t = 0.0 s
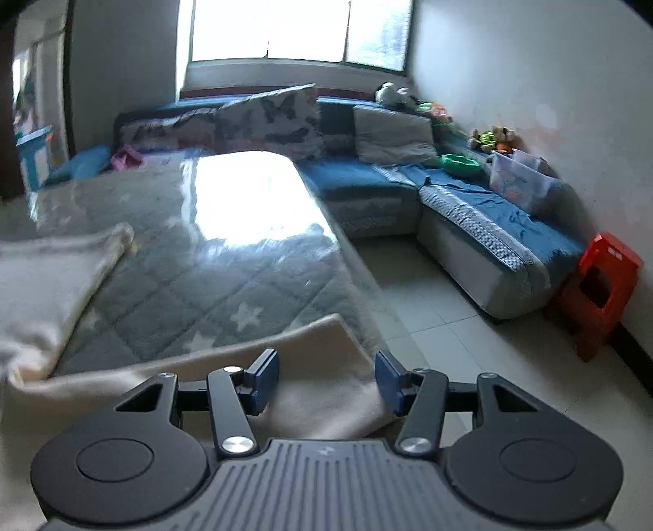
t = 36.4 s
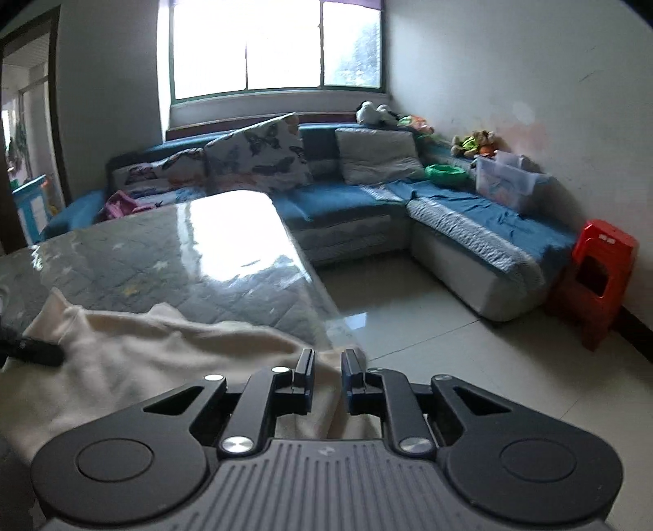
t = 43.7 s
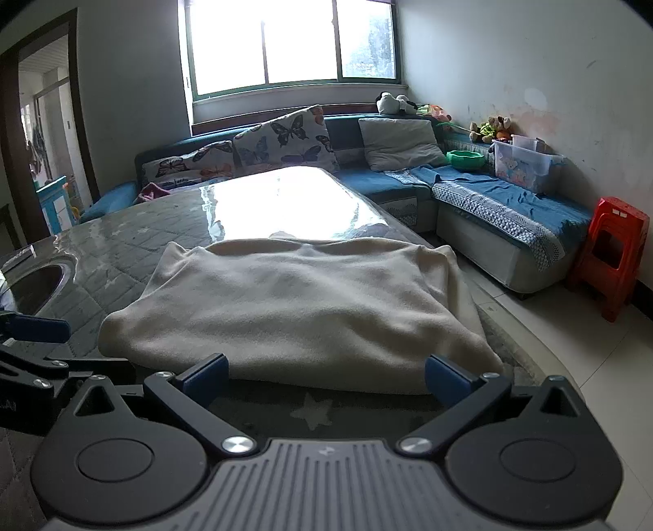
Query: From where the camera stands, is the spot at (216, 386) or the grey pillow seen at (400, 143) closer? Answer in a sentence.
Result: Between the spot at (216, 386) and the grey pillow seen at (400, 143), the lens is nearest to the spot at (216, 386).
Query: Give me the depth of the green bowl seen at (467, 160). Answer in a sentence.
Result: The depth of the green bowl seen at (467, 160) is 1.7 m.
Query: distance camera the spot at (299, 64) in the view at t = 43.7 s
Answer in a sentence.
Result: Relative to the camera, the spot at (299, 64) in the view at t = 43.7 s sits at a depth of 2.3 m.
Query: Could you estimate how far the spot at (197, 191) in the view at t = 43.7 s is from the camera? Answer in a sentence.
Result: Seen from the camera, the spot at (197, 191) in the view at t = 43.7 s lies at a depth of 0.6 m.
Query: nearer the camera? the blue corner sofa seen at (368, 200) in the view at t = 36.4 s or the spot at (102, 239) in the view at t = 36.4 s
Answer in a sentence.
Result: Out of the blue corner sofa seen at (368, 200) in the view at t = 36.4 s and the spot at (102, 239) in the view at t = 36.4 s, closest to the camera is the spot at (102, 239) in the view at t = 36.4 s.
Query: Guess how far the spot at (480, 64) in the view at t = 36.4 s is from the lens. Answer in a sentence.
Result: The range from the camera to the spot at (480, 64) in the view at t = 36.4 s is 1.5 m.
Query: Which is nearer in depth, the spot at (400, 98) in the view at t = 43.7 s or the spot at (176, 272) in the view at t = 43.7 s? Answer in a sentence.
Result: Measured from the camera, the closer of the spot at (400, 98) in the view at t = 43.7 s and the spot at (176, 272) in the view at t = 43.7 s is the spot at (176, 272) in the view at t = 43.7 s.
